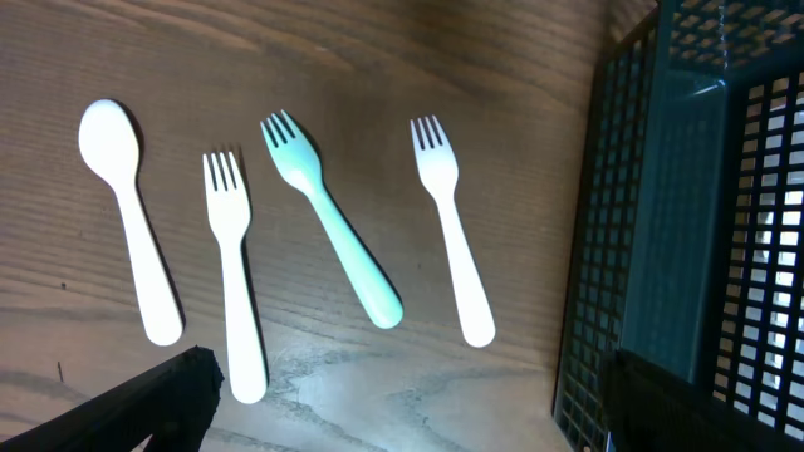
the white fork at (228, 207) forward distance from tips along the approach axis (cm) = 16.9
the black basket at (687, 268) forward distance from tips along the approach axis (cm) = 17.7
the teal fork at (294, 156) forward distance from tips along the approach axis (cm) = 18.1
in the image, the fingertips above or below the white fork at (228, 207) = below
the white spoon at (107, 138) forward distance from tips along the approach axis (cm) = 18.1
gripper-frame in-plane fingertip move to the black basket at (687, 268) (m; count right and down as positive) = [+0.202, +0.081]
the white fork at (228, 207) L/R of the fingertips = left
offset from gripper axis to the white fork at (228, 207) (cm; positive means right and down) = [-11.4, +3.2]
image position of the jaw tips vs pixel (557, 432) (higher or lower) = higher
